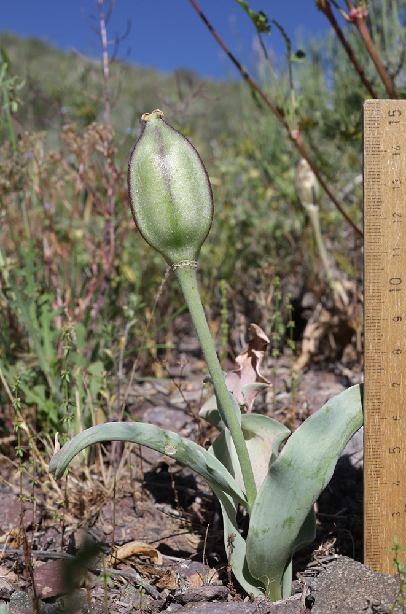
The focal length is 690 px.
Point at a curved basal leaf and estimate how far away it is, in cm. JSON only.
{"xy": [298, 486], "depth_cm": 20.8}
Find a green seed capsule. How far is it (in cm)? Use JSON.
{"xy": [169, 192], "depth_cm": 19.0}
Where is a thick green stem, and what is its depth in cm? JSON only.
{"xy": [217, 375], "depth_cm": 20.5}
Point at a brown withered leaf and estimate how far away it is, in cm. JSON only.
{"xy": [249, 370], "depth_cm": 25.1}
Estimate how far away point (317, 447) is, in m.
0.209
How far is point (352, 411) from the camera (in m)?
0.219
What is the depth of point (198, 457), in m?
0.207
